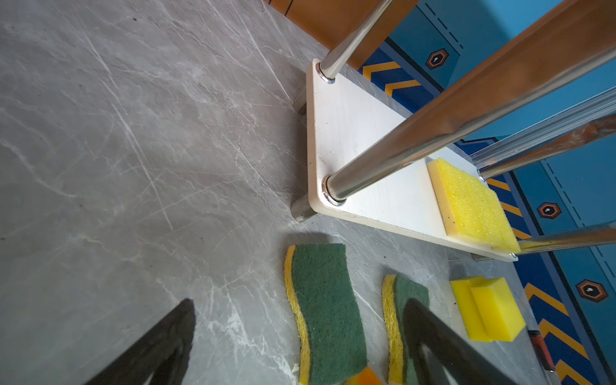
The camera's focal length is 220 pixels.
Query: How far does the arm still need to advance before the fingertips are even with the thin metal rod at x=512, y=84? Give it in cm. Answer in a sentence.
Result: The gripper's remaining advance to be level with the thin metal rod at x=512, y=84 is 5.2 centimetres.
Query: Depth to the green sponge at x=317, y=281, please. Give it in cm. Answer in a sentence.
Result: The z-distance from the camera to the green sponge at x=317, y=281 is 21.0 centimetres.
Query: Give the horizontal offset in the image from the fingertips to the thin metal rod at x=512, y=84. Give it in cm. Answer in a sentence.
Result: To line the gripper up with the thin metal rod at x=512, y=84, it needs to move 10.4 centimetres right.
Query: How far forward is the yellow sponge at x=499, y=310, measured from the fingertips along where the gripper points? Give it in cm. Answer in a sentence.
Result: Only counting the approach direction, the yellow sponge at x=499, y=310 is forward of the fingertip plane by 14.8 centimetres.
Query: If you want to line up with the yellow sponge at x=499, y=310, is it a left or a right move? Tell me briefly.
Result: The yellow sponge at x=499, y=310 lies to the gripper's right.
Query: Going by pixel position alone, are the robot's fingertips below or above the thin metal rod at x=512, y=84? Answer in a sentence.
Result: The robot's fingertips appear below the thin metal rod at x=512, y=84 in the image.
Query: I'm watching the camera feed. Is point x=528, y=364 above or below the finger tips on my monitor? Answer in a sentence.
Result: Point x=528, y=364 appears below the finger tips in the shot.
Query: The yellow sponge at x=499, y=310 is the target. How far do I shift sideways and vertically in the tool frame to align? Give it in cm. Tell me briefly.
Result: Move 30.2 centimetres right and 21.1 centimetres down.
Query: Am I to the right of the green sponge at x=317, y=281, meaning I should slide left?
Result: Nope
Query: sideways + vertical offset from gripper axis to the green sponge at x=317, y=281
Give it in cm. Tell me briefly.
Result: You'd move 1.9 centimetres right and 8.2 centimetres down.
